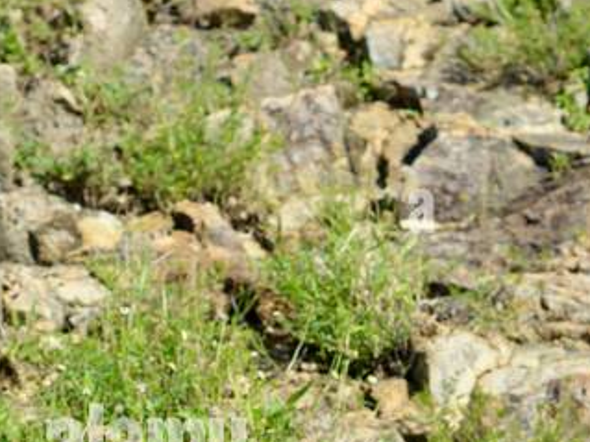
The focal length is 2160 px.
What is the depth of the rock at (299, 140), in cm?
656.2
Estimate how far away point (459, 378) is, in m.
5.699
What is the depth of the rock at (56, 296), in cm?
590.6
